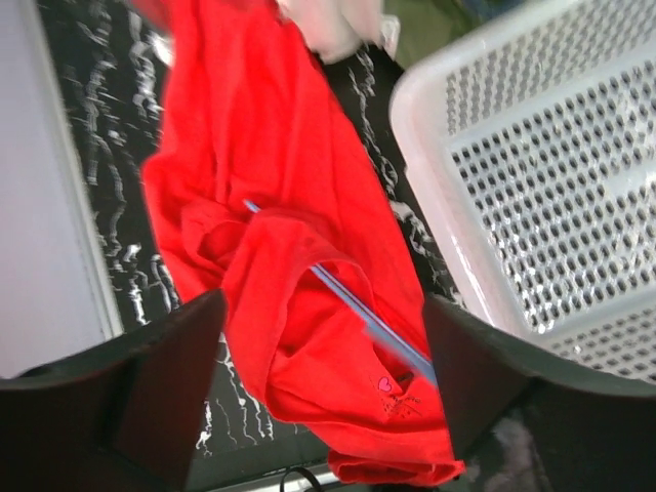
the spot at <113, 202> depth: 0.439 meters.
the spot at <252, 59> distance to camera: 0.352 meters.
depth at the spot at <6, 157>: 0.438 meters.
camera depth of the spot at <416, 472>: 0.360 meters.
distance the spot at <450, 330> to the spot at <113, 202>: 0.430 meters.
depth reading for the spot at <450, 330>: 0.116 meters.
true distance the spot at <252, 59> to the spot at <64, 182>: 0.278 meters.
